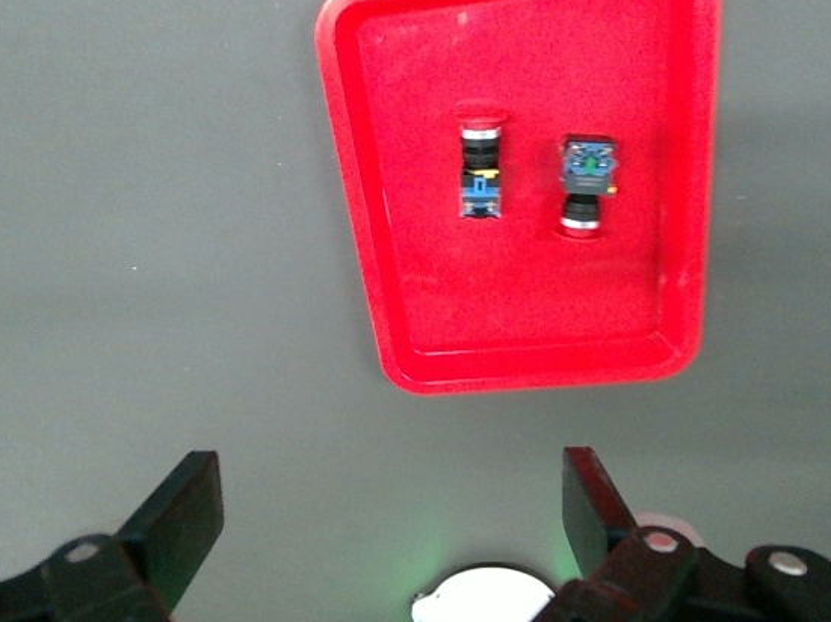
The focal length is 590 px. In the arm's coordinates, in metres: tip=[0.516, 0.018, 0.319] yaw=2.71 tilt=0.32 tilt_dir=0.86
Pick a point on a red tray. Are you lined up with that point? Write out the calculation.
Red tray: at (396, 200)
Where the gripper would land: (453, 184)
Error right in the image ~ -0.046 m
Error up in the image ~ -0.012 m
Image right, in the arm's axes = (cos(yaw), sin(yaw)) = (cos(2.71), sin(2.71)) = (-0.908, 0.418)
Image up, in the arm's axes = (-sin(yaw), cos(yaw)) = (-0.418, -0.908)
Move = error right * image right + error up * image up = -0.046 * (-0.908, 0.418) + (-0.012) * (-0.418, -0.908) = (0.047, -0.008) m
New position = tip + move = (0.516, 0.018) + (0.047, -0.008) = (0.563, 0.010) m
Length of the move = sqrt(0.047**2 + (-0.008)**2) = 0.048 m
Lined up (within 0.02 m)? 0.048 >= 0.02, so no
